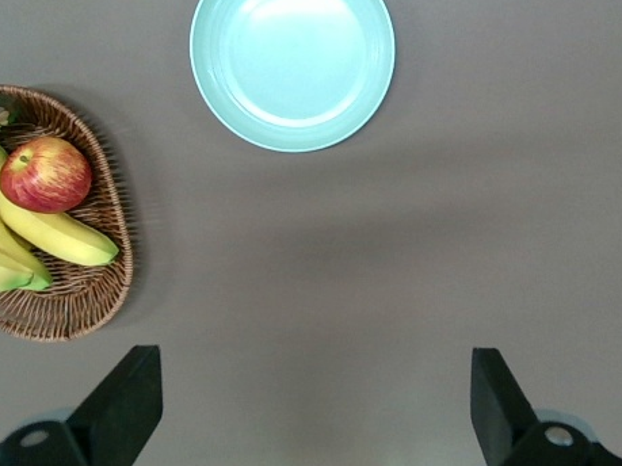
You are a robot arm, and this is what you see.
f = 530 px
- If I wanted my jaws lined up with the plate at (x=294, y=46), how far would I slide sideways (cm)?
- 4.6 centimeters to the left
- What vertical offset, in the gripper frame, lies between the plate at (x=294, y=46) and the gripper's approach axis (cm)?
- 14.3 centimeters up
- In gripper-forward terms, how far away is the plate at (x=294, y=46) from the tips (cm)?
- 36.9 centimeters
